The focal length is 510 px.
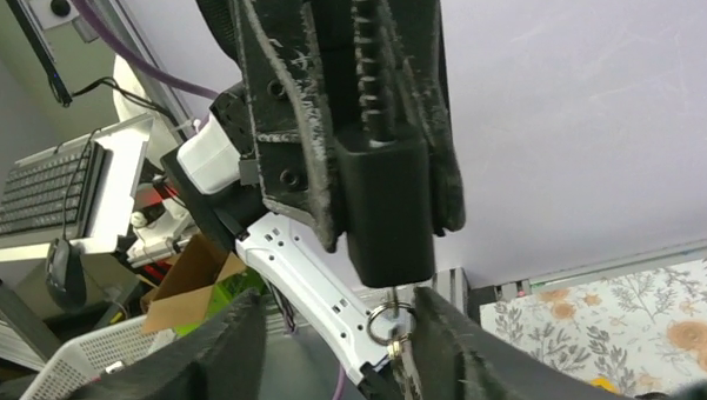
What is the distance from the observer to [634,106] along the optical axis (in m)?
0.65

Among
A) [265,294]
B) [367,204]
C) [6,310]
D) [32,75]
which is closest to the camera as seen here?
[367,204]

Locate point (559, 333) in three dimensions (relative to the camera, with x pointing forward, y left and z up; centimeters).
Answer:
(62.2, -25.3, -16.5)

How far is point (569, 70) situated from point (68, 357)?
123.7 cm

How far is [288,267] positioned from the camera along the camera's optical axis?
0.52 meters

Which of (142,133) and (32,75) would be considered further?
(32,75)

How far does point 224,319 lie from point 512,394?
0.216ft

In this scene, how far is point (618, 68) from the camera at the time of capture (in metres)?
0.63

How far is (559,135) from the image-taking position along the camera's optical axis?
0.68m

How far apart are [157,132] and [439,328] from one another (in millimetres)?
693

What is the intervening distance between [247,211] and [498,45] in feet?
1.21

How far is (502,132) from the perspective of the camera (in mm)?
692

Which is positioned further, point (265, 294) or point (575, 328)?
point (265, 294)

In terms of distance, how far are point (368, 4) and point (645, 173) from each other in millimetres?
695

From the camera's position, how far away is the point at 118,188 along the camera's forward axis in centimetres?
67.9

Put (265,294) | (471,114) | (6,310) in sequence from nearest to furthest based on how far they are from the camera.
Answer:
(471,114) → (265,294) → (6,310)

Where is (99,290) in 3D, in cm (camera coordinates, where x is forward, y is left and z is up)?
(281.3, 144.4, -51.1)

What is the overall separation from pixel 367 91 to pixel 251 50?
3.09 inches

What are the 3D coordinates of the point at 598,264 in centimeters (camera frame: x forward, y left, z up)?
(74.5, -35.7, -9.5)

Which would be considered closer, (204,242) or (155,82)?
(155,82)

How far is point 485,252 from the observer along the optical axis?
79.1cm

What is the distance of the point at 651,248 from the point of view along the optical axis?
74.0 centimetres

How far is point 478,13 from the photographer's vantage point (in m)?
0.63
